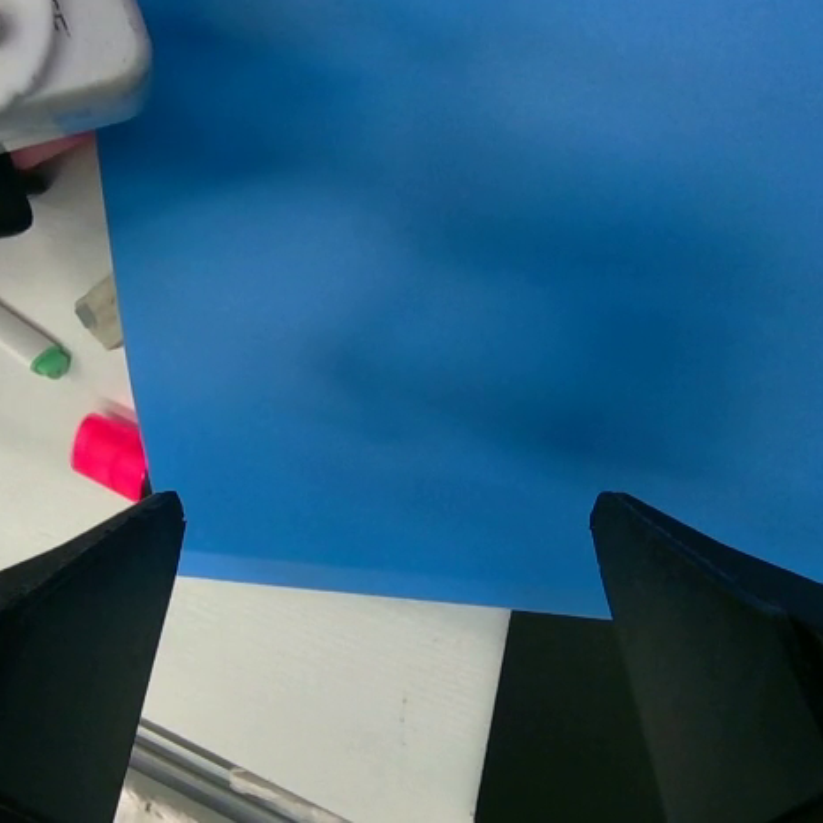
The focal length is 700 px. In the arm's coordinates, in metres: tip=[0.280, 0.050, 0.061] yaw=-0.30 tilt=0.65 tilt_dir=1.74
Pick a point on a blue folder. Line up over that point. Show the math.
Blue folder: at (527, 241)
Spot straight below the gripper: (453, 431)
Error right in the picture ≈ 0.019 m
Error up in the picture ≈ 0.054 m
Picture right, in the arm's axes = (cos(yaw), sin(yaw)) = (cos(-0.30), sin(-0.30)) = (0.955, -0.296)
Picture up, in the arm's axes = (-sin(yaw), cos(yaw)) = (0.296, 0.955)
Move = error right × picture right + error up × picture up = 0.019 × (0.955, -0.296) + 0.054 × (0.296, 0.955) = (0.034, 0.046) m
Goal = tip + move = (0.280, 0.050) + (0.034, 0.046) = (0.314, 0.096) m
Distance to move = √(0.034² + 0.046²) = 0.057 m
Already lined up (within 0.02 m)? 0.057 ≥ 0.02, so no
